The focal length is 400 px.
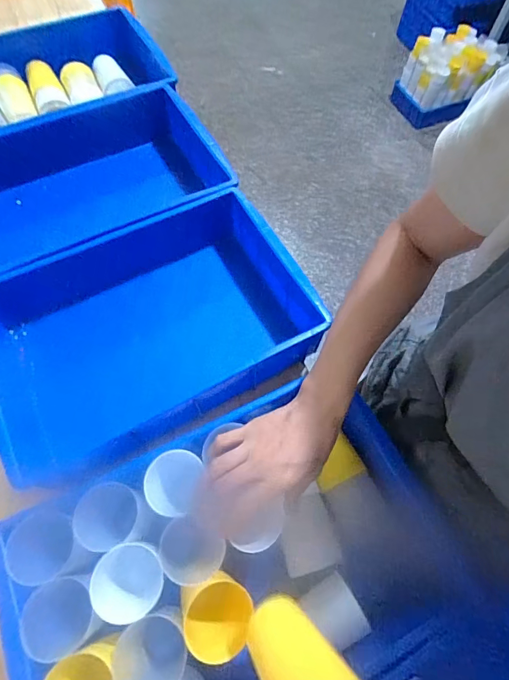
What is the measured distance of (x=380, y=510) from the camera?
44.8cm

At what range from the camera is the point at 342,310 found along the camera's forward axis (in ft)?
1.319

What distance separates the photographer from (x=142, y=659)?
0.410 m

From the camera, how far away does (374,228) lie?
1.645 m

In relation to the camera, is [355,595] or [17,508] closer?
[355,595]

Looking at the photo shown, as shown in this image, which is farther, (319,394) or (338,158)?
(338,158)

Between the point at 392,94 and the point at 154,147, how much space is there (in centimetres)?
183.3

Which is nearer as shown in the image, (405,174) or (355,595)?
(355,595)

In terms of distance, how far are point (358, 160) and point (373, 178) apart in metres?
0.130

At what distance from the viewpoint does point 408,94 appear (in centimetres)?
190.4

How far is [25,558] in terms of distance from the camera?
39.6cm

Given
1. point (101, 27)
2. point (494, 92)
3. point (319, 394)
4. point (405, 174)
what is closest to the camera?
point (494, 92)

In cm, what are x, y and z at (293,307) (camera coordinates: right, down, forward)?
(6.2, -5.0, 59.8)

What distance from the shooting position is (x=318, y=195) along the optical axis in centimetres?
171.8

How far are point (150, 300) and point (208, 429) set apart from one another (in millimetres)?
283

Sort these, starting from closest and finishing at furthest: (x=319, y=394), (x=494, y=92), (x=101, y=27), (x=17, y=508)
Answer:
(x=494, y=92) → (x=319, y=394) → (x=17, y=508) → (x=101, y=27)

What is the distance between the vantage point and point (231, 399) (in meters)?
0.566

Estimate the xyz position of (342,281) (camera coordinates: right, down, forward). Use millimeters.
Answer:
(350, -230, 1527)

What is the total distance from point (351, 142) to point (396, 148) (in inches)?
8.86

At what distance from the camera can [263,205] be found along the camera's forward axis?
5.423ft

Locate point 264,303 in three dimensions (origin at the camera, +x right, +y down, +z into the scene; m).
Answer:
(0.018, -0.059, 0.627)

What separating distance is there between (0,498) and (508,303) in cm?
60.2

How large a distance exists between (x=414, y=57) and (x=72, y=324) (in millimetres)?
2125
